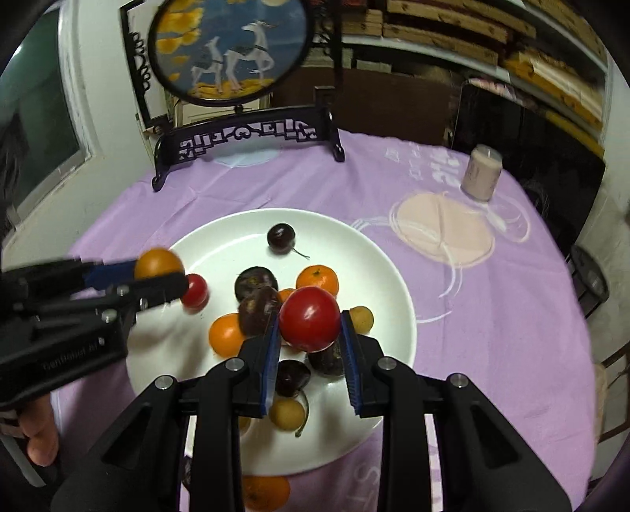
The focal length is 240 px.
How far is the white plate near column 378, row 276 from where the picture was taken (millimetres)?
219 millimeters
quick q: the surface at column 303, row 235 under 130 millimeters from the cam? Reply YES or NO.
NO
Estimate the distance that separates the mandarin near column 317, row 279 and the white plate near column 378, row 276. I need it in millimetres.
59 millimeters
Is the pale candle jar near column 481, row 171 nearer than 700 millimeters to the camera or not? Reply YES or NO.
YES
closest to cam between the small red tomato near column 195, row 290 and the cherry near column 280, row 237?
the small red tomato
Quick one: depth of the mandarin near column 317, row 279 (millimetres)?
204 millimeters
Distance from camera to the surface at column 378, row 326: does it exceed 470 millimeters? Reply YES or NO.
NO
